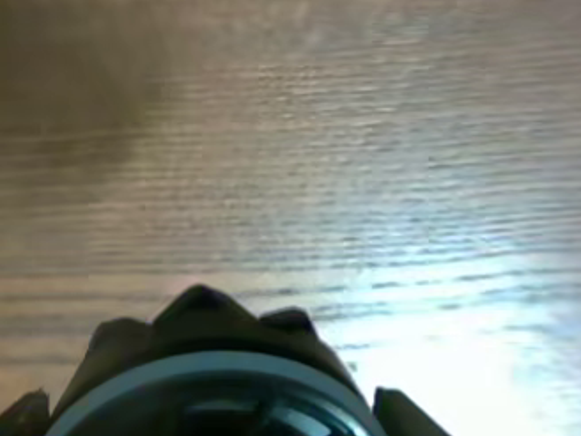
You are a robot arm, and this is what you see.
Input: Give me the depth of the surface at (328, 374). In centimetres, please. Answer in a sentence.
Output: Looking through the camera, the surface at (328, 374) is about 8.1 cm away.
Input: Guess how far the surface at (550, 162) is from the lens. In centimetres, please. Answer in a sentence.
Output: The camera sees the surface at (550, 162) at a depth of 16.6 cm.
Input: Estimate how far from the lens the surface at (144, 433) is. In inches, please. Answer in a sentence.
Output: From the lens, the surface at (144, 433) is about 2.9 in away.
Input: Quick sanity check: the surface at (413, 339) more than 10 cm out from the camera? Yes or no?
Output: Yes
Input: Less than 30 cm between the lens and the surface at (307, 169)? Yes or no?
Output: Yes
